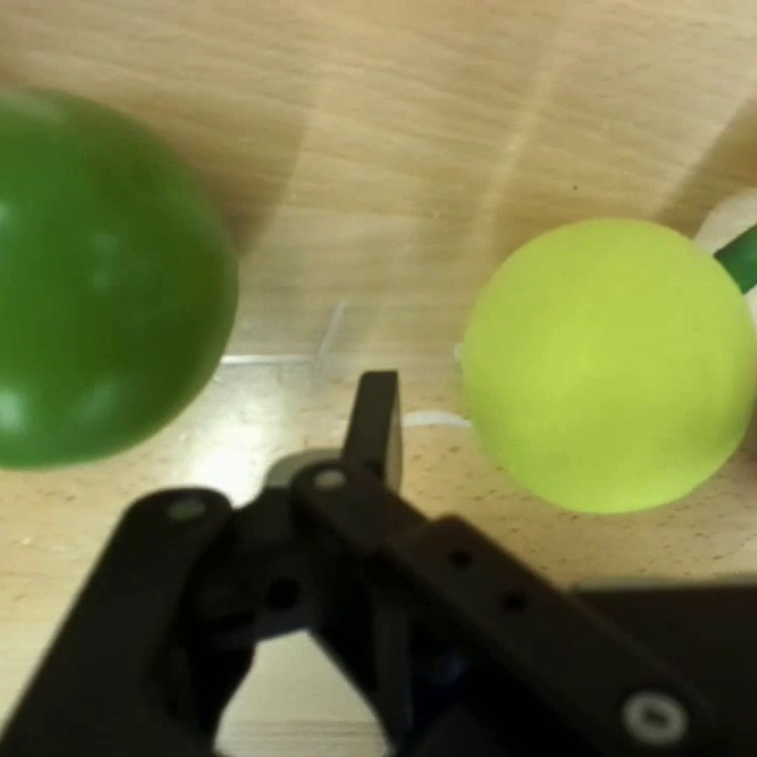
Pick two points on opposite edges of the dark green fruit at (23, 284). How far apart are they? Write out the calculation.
True span ≈ 6.2 cm
Opposite edges: (23, 89), (23, 469)
Apparent span = 469 - 89 = 380 px
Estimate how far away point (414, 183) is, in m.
0.167
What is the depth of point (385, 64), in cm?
15.5
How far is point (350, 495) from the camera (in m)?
0.113
